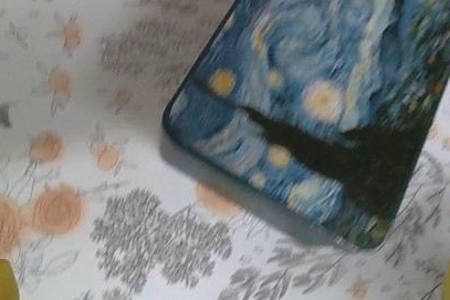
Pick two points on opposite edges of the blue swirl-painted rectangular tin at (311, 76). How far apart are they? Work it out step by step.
True size ≈ 12.7 cm
Endpoints: (223, 21), (422, 145)
Apparent size = √((422 - 223)² + (145 - 21)²) = 234 px
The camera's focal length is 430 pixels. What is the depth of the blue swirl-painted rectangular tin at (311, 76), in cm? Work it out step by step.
Depth = focal length · true size / apparent size = 430 · 12.7 / 234 = 23.3 cm
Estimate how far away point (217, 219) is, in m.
0.276
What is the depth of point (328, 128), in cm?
22.5
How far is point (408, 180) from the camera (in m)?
0.226
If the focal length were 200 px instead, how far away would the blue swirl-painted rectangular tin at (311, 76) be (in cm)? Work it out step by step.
Depth = focal length · true size / apparent size = 200 · 12.7 / 234 = 10.9 cm
